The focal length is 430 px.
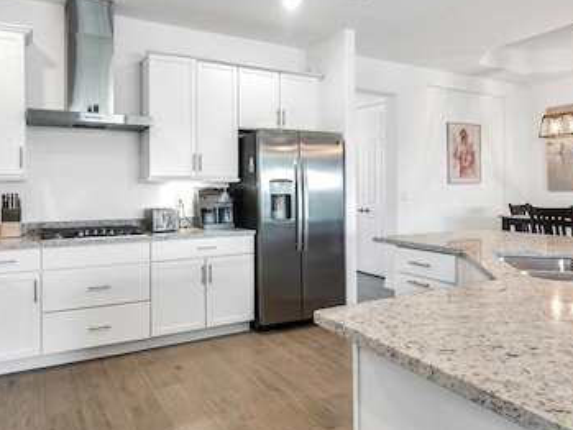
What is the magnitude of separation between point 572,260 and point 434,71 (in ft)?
13.3

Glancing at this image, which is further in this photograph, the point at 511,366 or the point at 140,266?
the point at 140,266

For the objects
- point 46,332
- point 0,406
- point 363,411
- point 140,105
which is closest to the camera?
point 363,411

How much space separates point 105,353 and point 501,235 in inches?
114

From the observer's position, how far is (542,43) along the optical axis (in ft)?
17.8

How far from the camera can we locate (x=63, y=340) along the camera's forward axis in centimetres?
290

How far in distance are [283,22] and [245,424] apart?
3.27 meters

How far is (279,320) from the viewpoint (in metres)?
3.80

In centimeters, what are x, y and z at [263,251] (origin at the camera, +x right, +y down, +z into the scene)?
(-21, 31, 371)

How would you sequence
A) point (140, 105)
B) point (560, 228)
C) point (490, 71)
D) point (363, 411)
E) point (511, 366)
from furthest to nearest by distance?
point (490, 71)
point (560, 228)
point (140, 105)
point (363, 411)
point (511, 366)

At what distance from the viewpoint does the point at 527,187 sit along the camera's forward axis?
6.54m

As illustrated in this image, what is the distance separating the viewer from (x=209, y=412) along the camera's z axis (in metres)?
2.40

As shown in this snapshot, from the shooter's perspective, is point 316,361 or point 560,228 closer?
point 316,361

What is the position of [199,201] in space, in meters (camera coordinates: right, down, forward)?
(-0.78, -0.13, 3.74)

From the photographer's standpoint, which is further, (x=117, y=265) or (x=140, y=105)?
(x=140, y=105)

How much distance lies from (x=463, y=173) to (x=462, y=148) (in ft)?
1.09

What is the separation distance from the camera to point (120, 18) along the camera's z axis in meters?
3.58

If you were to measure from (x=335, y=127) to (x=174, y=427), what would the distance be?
3.00 meters

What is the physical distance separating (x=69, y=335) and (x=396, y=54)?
174 inches

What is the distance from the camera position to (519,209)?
213 inches

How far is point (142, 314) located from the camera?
3.19m

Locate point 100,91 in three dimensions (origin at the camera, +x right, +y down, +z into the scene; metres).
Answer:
(-1.47, -0.98, 3.23)

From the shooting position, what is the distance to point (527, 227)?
199 inches
